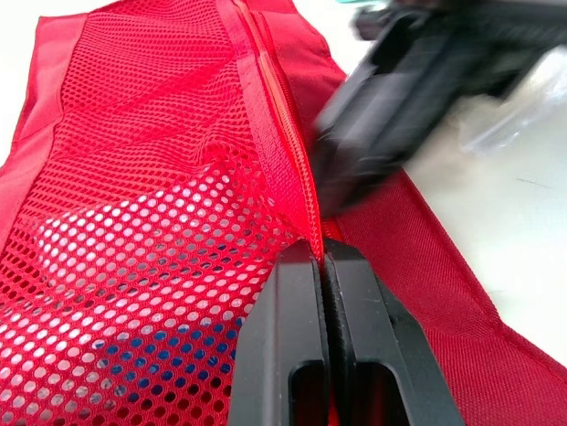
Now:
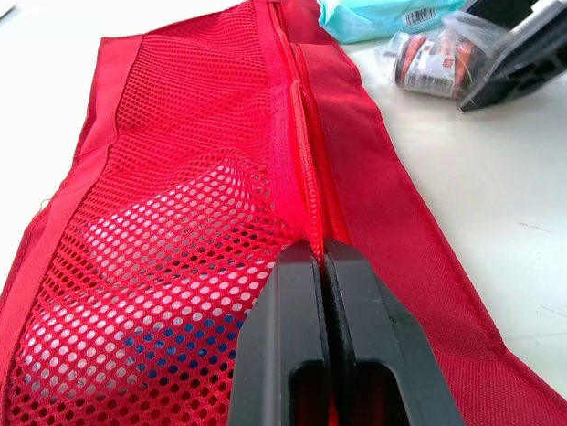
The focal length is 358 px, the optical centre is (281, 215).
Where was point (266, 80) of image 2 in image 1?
[230, 53]
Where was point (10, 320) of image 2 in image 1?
out of view
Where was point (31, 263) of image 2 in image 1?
out of view
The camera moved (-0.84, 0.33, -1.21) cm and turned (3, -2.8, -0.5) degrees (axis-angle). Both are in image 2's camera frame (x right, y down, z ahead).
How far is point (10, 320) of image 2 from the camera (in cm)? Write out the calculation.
Same point in image 1: out of view, so can't triangulate
Estimated depth ≈ 12.7 cm
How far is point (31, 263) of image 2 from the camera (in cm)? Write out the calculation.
Same point in image 1: out of view, so can't triangulate
Estimated depth ≈ 14.6 cm
